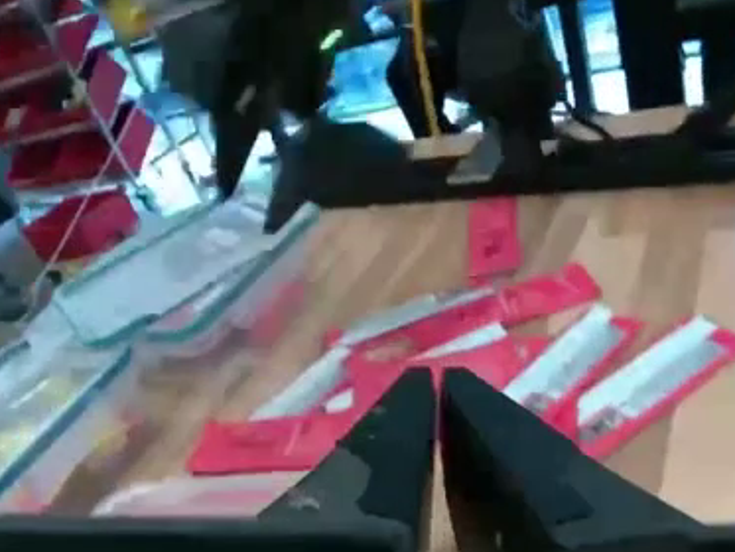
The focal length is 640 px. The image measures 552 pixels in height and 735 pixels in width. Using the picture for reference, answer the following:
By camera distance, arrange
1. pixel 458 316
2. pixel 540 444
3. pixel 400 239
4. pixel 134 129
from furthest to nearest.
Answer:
pixel 134 129
pixel 400 239
pixel 458 316
pixel 540 444

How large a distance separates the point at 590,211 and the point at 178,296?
1.280ft

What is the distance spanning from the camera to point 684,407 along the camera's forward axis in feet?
1.258

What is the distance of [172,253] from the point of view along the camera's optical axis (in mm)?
627

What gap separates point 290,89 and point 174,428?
0.311 metres

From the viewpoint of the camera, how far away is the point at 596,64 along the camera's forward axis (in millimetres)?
852

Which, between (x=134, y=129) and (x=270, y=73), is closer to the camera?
(x=270, y=73)

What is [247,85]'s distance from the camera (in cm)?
35.3

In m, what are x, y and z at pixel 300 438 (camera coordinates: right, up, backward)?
(-0.050, -0.122, -0.473)

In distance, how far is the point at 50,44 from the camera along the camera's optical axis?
11.370ft

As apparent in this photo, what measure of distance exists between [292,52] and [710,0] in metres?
0.626

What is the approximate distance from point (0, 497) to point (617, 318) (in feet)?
1.460

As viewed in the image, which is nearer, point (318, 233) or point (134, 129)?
point (318, 233)

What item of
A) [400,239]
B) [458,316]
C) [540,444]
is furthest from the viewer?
[400,239]

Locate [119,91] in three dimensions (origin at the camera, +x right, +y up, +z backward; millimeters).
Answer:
(-1455, 1077, -3769)

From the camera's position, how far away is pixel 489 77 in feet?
1.946

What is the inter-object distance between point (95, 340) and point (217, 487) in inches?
6.67

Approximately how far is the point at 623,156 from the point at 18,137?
13.013 feet

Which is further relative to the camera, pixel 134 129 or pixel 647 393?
pixel 134 129

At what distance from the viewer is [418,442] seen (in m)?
0.076

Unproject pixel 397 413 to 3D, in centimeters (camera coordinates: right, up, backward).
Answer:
(0.4, -1.9, -8.6)

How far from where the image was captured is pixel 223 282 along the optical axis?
543mm

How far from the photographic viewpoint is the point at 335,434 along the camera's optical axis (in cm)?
46.4
